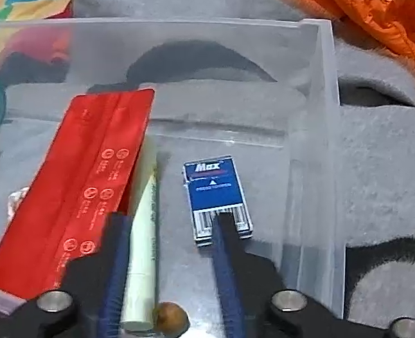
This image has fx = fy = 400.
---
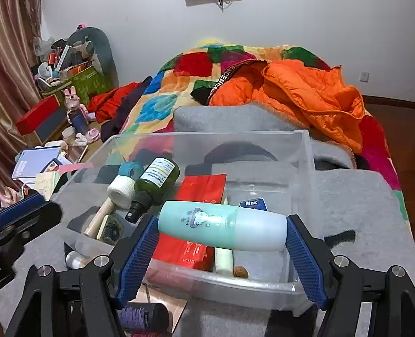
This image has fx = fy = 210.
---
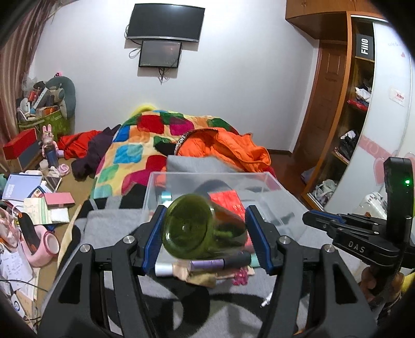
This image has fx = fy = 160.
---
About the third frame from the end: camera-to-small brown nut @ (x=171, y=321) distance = 157 mm
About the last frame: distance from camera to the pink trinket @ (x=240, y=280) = 181 mm
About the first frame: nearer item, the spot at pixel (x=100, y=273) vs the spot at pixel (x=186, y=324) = the spot at pixel (x=100, y=273)
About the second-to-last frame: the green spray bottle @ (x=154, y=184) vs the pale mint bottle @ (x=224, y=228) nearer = the pale mint bottle
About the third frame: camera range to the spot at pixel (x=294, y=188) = 1606 mm
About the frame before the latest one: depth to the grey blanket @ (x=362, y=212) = 186 mm
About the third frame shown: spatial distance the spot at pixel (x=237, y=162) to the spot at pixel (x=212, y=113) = 1365 mm
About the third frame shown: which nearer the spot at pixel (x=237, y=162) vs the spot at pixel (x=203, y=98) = the spot at pixel (x=237, y=162)
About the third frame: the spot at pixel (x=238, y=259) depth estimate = 185 mm
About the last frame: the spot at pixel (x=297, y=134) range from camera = 2201 mm
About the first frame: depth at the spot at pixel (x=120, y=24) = 199 mm
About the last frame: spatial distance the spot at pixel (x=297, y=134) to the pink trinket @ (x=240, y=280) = 2542 mm
